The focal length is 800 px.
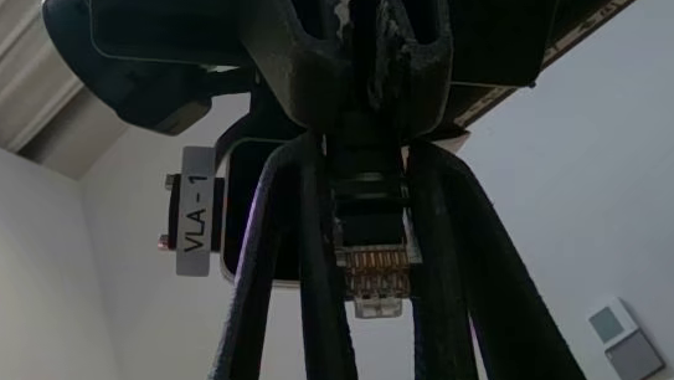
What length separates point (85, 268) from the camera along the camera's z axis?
2619 mm

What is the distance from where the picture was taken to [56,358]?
2.228m

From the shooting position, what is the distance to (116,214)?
274.1 cm

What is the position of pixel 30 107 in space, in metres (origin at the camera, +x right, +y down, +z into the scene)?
(-1.040, -0.280, 2.678)

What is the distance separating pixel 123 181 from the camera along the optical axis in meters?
2.785

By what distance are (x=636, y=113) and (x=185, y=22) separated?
1.756 metres

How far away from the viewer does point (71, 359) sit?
2266mm

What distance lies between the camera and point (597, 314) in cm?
168.3

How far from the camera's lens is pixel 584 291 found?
1.723 metres

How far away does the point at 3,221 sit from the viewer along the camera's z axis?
2.447 meters

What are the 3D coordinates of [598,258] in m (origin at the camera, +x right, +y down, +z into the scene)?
(0.555, 0.147, 1.733)

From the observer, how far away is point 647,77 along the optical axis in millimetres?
1828

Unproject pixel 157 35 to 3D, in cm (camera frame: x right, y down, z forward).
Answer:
(-4.6, -3.9, 20.4)
